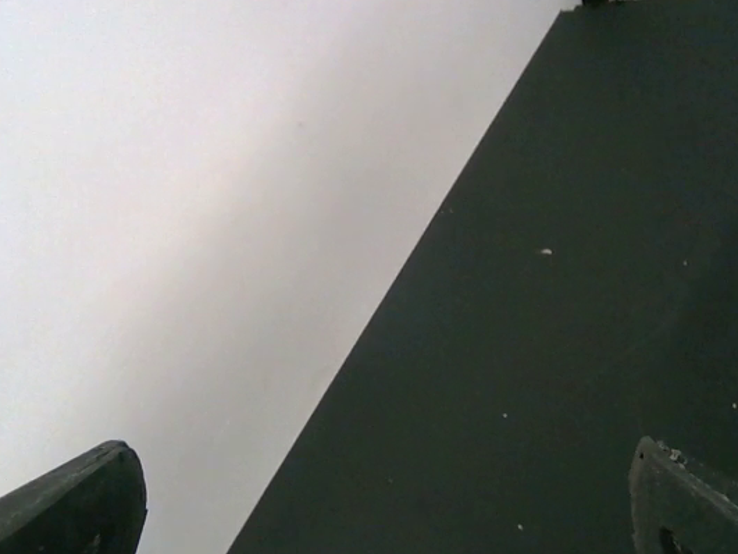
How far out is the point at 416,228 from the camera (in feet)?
1.875

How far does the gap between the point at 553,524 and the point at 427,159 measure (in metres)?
0.354

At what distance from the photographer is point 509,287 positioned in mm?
482

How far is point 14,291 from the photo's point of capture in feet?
1.151

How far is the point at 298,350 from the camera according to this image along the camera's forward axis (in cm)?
51.2

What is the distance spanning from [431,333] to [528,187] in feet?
0.565

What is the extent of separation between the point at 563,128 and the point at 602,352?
0.816ft

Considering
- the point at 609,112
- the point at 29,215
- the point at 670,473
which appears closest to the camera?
the point at 670,473

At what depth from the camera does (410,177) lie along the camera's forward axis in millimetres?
549

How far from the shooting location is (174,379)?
17.28 inches

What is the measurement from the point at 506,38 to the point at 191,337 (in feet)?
1.482

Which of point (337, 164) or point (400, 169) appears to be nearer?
point (337, 164)

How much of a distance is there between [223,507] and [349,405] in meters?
0.148

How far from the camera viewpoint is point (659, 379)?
372mm

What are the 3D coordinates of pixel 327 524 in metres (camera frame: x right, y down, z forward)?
(-0.036, 0.212, 0.465)

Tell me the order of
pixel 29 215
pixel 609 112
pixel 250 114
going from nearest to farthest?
pixel 29 215, pixel 250 114, pixel 609 112

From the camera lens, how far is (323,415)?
530 mm

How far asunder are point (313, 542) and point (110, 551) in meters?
0.421

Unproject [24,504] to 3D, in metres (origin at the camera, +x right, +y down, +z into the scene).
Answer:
(-0.044, 0.029, 0.070)

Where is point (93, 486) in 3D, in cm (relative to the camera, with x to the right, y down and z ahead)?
(-4.0, 3.1, 8.0)

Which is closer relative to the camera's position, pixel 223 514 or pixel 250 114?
pixel 250 114

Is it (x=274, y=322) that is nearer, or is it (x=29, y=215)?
(x=29, y=215)

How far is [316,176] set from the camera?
18.76 inches
